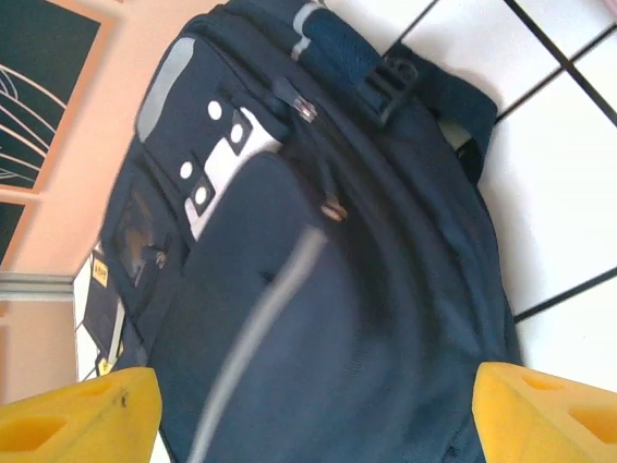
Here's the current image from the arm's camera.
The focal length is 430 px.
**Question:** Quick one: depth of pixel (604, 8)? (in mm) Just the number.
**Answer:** 209

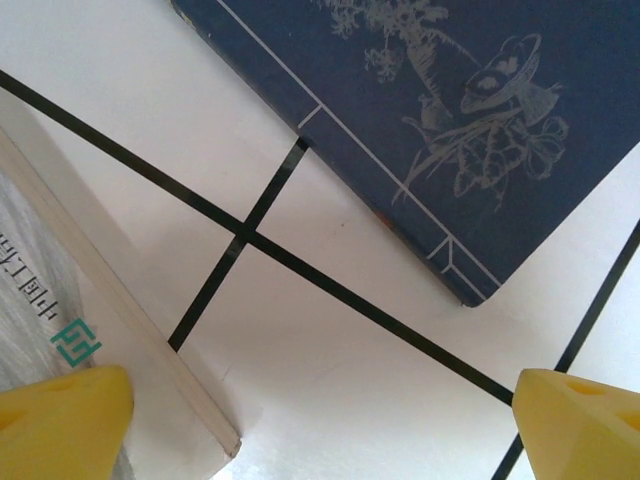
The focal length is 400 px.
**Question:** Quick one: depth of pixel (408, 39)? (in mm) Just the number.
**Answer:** 108

